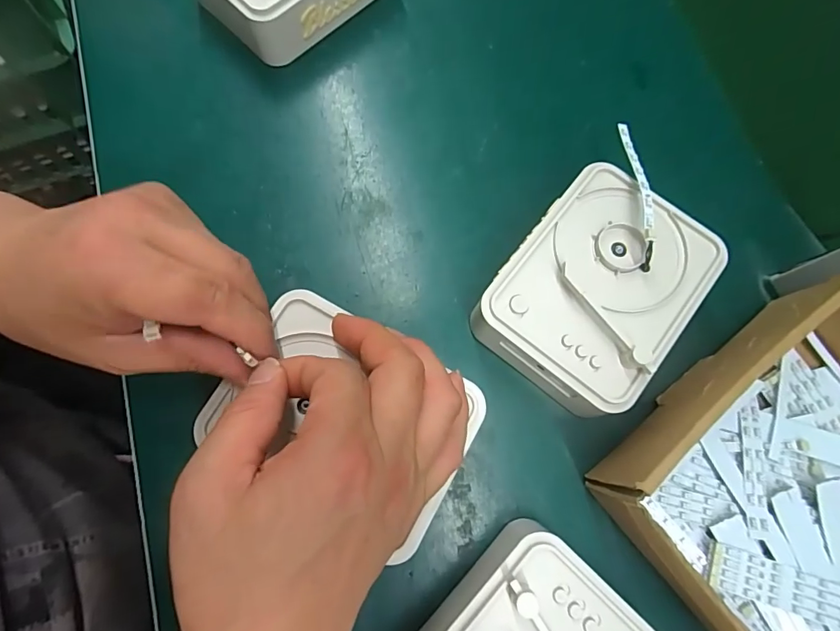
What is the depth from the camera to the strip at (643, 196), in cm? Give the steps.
Edge pixels: (622, 122), (647, 272)
Real span across the line of sight ≈ 8.6 cm
Span in the image = sqrt((647 - 622)^2 + (272 - 122)^2) = 152 px
Focal length ≈ 470 px
Distance = focal length * real span / span in the image = 470 * 8.6 / 152 = 26.6 cm
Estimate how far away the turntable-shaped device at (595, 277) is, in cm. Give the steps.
Edge pixels: (658, 195), (532, 383)
Real span across the line of sight ≈ 13.3 cm
Span in the image = sqrt((658 - 532)^2 + (383 - 195)^2) = 226 px
Distance = focal length * real span / span in the image = 470 * 13.3 / 226 = 27.7 cm
